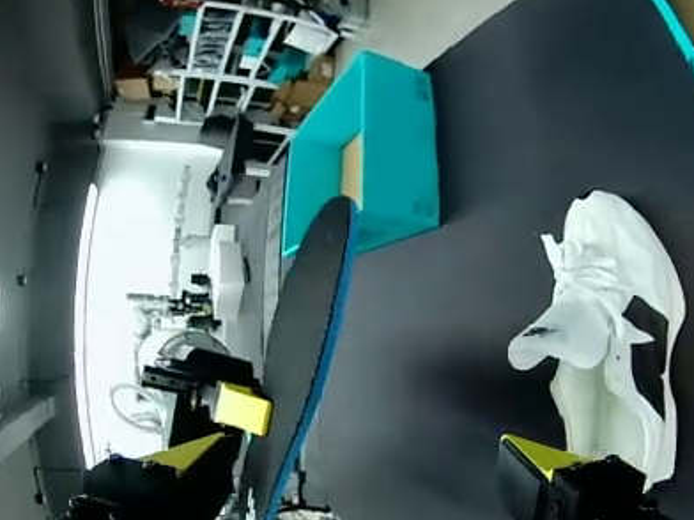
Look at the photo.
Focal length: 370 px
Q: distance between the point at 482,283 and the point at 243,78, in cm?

~405.4cm

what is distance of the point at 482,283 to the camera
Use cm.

~47.1cm

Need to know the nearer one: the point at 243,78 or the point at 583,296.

The point at 583,296

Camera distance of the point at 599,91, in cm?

~31.7cm

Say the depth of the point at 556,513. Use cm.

~6.0cm

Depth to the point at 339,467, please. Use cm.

~80.6cm

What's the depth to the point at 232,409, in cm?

~20.8cm

